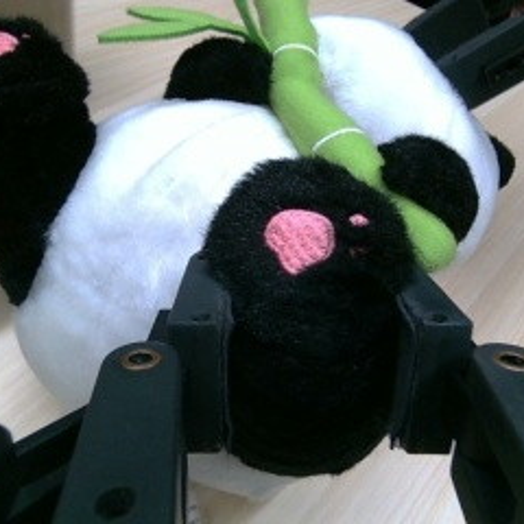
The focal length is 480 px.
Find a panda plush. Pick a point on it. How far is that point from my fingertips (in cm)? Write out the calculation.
Where the fingertips would meet: at (298, 293), depth ≈ 11.4 cm
Panda plush: at (88, 201), depth ≈ 14.0 cm
Ahead = object depth - fingertip depth = 14.0 - 11.4 = 2.6 cm
Right of the fingertips ≈ -6.0 cm
Down from the fingertips ≈ -2.5 cm
Straight-line distance = √(ahead² + right² + down²) = √(2.6² + (-6.0)² + (-2.5)²) = 7.0 cm
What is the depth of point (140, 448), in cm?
5.3
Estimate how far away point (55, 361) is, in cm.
13.7
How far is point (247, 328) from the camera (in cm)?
8.2
